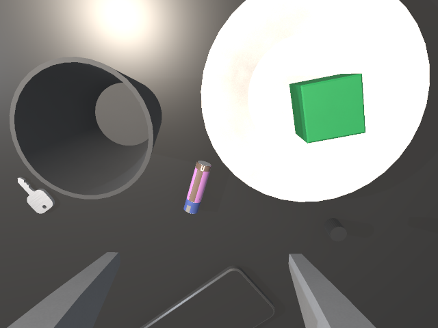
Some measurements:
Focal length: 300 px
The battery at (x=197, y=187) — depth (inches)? 11.1 inches
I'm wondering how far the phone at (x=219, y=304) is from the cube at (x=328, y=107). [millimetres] 232 millimetres
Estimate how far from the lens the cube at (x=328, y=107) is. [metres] 0.225 metres
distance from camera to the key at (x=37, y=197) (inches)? 11.8 inches
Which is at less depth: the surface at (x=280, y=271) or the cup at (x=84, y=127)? the cup at (x=84, y=127)
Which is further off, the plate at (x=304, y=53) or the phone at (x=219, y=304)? the phone
